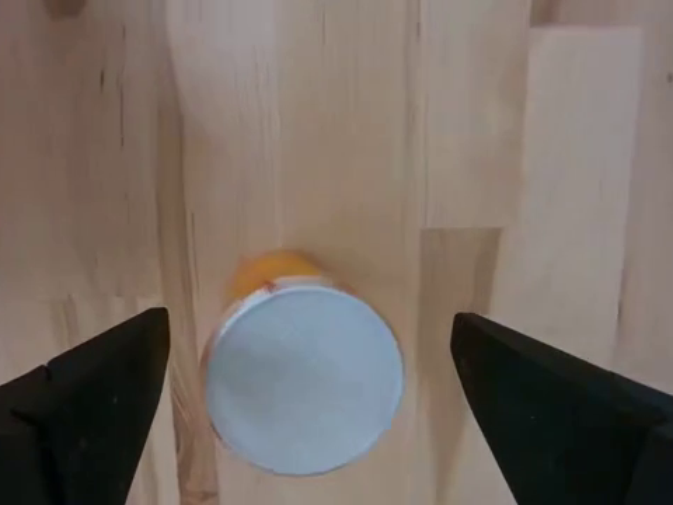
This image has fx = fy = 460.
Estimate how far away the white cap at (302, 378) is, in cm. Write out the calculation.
Real size ≈ 4.6 cm
Opposite edges: (223, 314), (376, 439)
Apparent size = √((376 − 223)² + (439 − 314)²) = 198 px
Distance = focal length × real size ÷ apparent size = 460 × 4.6 ÷ 198 = 10.7 cm
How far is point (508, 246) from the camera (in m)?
0.173
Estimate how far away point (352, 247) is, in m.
0.168
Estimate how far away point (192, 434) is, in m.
0.174
